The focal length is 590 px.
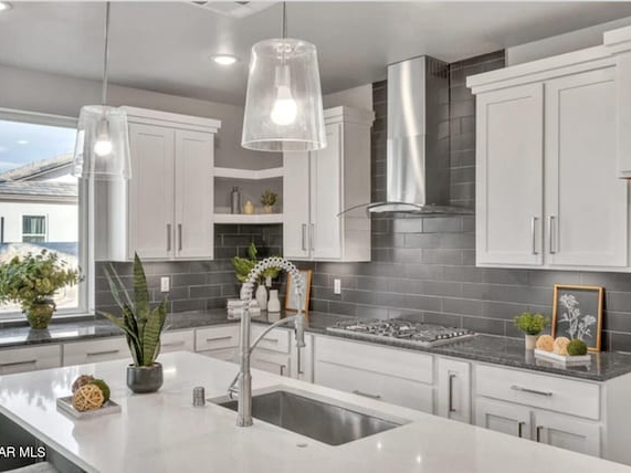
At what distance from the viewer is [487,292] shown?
3679 mm

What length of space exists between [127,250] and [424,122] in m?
2.18

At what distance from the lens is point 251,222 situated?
4.76 m

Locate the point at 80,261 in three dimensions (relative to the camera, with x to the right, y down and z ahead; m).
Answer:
(-1.70, 0.18, 4.31)

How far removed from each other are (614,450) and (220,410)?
5.80ft

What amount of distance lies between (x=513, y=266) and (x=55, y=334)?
8.95 feet

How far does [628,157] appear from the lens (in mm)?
2657

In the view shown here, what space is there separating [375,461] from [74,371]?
65.9 inches

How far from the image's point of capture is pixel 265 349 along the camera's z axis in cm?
430

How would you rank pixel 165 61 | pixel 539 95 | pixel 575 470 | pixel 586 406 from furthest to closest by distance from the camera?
pixel 165 61 > pixel 539 95 > pixel 586 406 > pixel 575 470

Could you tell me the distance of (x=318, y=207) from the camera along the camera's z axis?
4309 mm

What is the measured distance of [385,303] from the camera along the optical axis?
4.27 metres

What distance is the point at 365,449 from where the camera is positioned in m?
1.70

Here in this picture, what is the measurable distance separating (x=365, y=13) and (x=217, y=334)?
95.1 inches

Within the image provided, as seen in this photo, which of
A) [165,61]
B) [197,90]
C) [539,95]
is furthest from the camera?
[197,90]

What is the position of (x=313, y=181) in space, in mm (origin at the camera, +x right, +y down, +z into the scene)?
(-16, -400, 4344)

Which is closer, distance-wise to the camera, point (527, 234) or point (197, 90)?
point (527, 234)

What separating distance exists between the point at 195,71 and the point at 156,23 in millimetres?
883

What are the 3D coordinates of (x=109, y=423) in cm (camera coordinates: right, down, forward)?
(-68, 62, 198)

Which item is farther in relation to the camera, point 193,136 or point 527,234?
point 193,136

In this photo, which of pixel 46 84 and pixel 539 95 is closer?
pixel 539 95

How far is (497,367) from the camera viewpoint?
295 centimetres

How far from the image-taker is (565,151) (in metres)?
3.02
